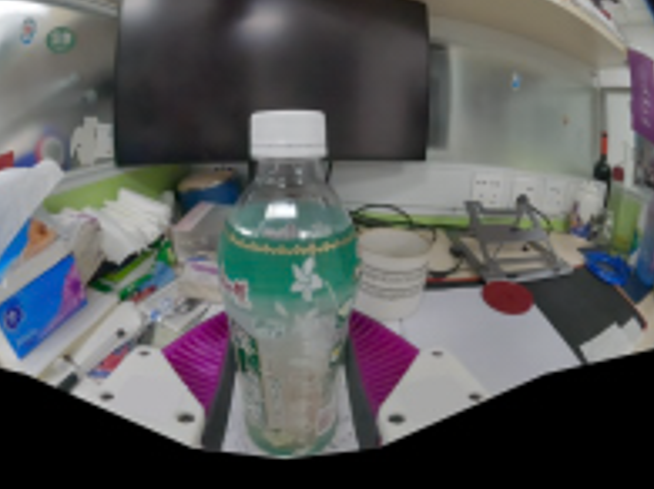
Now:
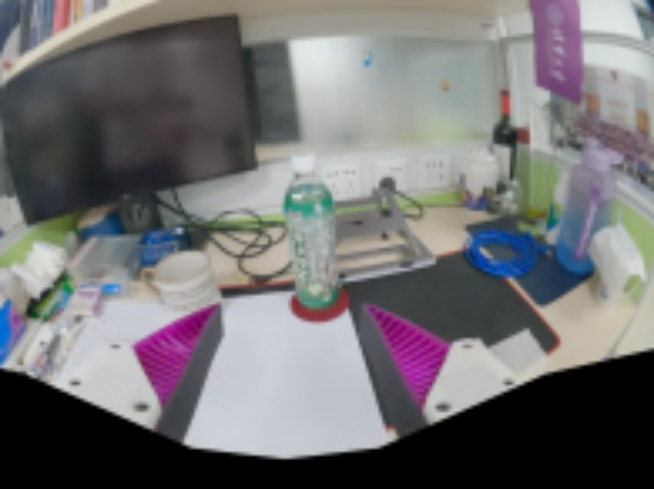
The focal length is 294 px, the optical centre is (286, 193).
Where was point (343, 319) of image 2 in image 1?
[534, 313]
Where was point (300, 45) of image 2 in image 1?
[459, 53]
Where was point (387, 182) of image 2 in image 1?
[522, 199]
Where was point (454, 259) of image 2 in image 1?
[583, 270]
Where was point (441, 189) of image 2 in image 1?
[554, 214]
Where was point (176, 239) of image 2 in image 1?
hidden
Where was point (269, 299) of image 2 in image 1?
[462, 293]
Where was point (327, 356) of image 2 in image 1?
[538, 341]
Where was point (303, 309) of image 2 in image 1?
[500, 303]
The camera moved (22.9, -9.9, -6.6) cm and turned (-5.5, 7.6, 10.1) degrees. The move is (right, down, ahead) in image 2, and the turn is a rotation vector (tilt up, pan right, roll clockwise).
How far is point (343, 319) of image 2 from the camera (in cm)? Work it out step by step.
In image 1: (534, 313)
Lens distortion: too large to triangulate
Depth by eye ≈ 36.6 cm
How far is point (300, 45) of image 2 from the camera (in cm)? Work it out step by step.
In image 1: (459, 53)
Lens distortion: too large to triangulate
Depth by eye ≈ 57.8 cm
